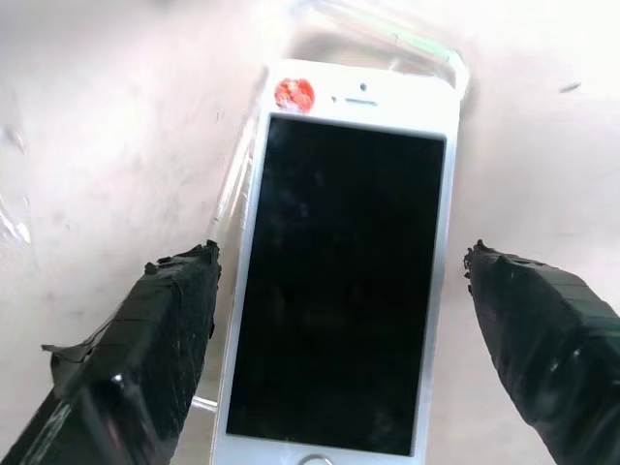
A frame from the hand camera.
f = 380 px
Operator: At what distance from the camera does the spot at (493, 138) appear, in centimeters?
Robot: 12.0 centimeters
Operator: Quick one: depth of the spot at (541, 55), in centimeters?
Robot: 12.2 centimeters
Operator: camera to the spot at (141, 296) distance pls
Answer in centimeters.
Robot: 6.8 centimeters
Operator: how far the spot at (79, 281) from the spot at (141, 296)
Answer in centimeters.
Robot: 6.3 centimeters
